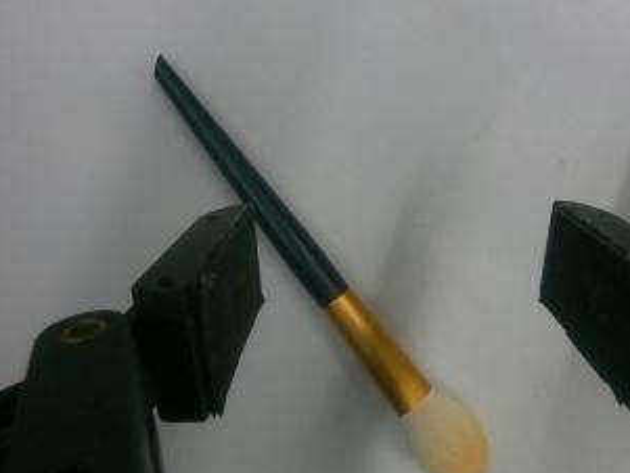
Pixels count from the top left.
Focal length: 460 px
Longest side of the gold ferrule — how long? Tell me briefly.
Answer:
Measured end to end, the gold ferrule is approximately 45 millimeters.
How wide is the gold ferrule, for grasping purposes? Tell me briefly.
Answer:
The gold ferrule is approximately 13 millimeters in width.
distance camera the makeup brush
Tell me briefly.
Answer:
In camera coordinates, the makeup brush has a depth of 155 millimeters.
